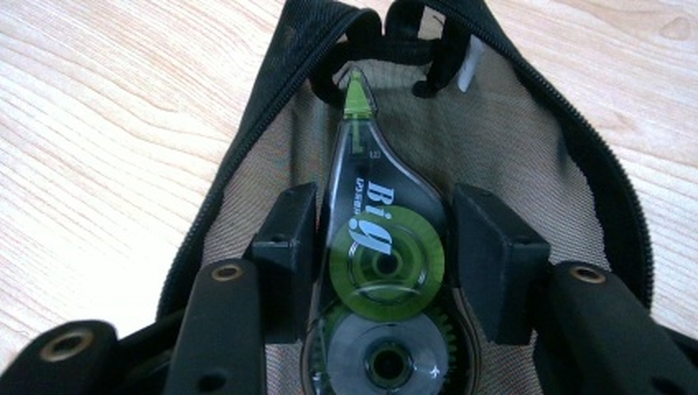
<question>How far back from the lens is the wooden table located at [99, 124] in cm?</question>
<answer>18.6cm</answer>
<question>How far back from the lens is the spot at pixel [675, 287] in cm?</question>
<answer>13.7cm</answer>
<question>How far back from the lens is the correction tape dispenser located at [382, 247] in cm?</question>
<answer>9.7cm</answer>
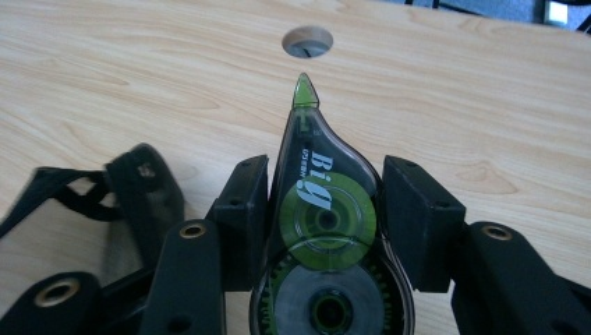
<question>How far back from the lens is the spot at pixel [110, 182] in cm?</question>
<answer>14.8cm</answer>
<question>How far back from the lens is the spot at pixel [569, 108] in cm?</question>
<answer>23.1cm</answer>
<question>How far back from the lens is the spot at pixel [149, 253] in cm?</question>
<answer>12.9cm</answer>
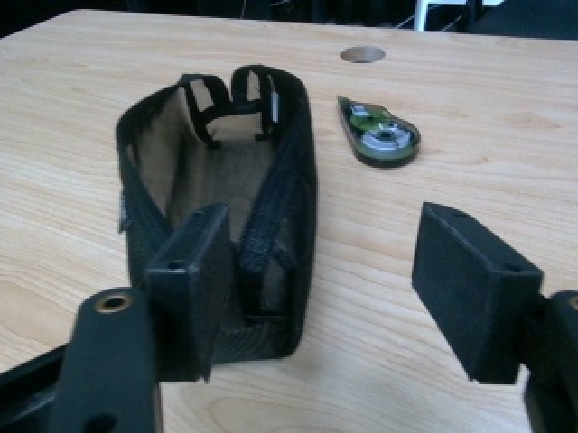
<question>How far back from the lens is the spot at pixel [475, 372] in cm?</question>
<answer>7.8cm</answer>
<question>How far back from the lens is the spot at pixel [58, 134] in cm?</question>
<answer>35.8cm</answer>
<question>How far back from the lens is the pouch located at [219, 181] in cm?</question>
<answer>28.7cm</answer>
